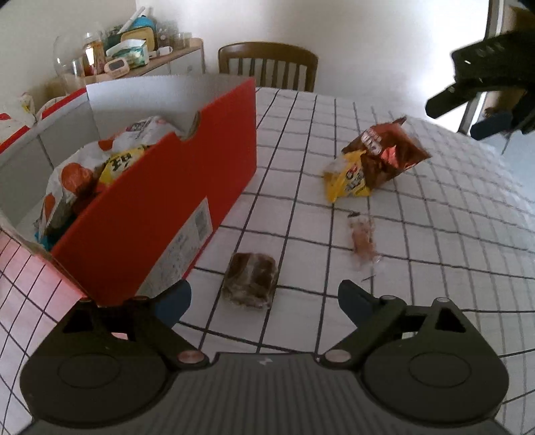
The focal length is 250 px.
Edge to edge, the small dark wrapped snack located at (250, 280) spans three centimetres.
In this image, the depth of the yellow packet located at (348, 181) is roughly twenty-three centimetres.
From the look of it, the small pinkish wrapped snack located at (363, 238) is twenty centimetres from the camera.
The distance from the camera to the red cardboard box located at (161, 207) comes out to thirteen centimetres.
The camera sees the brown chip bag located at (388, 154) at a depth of twenty-three centimetres.
